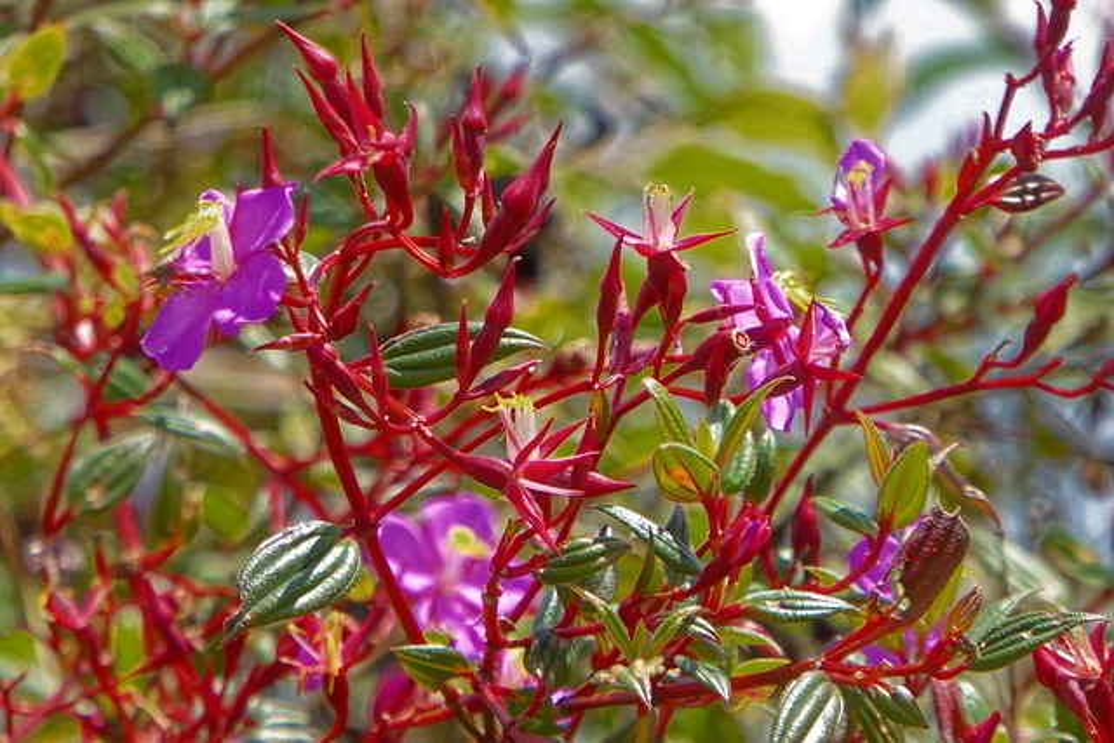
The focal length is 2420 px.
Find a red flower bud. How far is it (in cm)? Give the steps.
Position in the image: (517, 211)
Edge pixels: (463, 274), (559, 127)
Size in pixels = √((559 − 463)² + (274 − 127)²) = 176 px
Real size ≈ 2.6 cm
Depth = focal length × real size / size in pixels = 2420 × 2.6 / 176 = 35.8 cm
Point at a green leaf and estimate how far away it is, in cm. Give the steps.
Position in the image: (441, 354)
Edge pixels: (383, 364), (540, 340)
Size in pixels = √((540 − 383)² + (364 − 340)²) = 159 px
Real size ≈ 2.5 cm
Depth = focal length × real size / size in pixels = 2420 × 2.5 / 159 = 38.1 cm
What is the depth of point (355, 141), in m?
0.363
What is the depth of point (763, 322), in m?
0.378
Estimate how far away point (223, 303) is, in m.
0.364
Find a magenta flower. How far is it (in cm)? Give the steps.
Position in the image: (782, 338)
Edge pixels: (747, 235), (806, 421)
Size in pixels = √((806 − 747)² + (421 − 235)²) = 195 px
Real size ≈ 3.1 cm
Depth = focal length × real size / size in pixels = 2420 × 3.1 / 195 = 38.5 cm
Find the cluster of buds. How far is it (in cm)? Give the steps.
Position in the image: (399, 153)
Edge pixels: (281, 25), (528, 237)
Size in pixels = √((528 − 281)² + (237 − 25)²) = 326 px
Real size ≈ 4.9 cm
Depth = focal length × real size / size in pixels = 2420 × 4.9 / 326 = 36.4 cm
